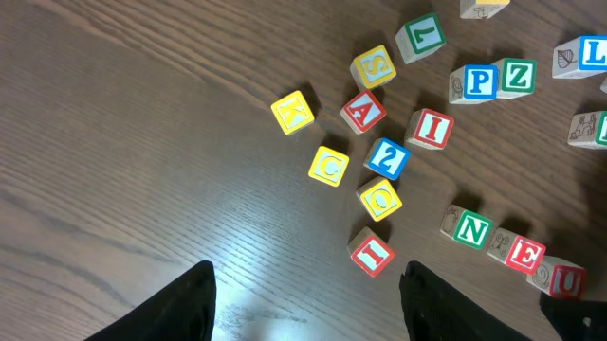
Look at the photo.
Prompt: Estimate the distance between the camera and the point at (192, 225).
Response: 0.31 metres

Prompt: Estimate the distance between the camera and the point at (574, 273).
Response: 0.28 metres

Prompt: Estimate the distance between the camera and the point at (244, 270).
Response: 0.32 metres

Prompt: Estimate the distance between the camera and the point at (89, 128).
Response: 0.31 metres

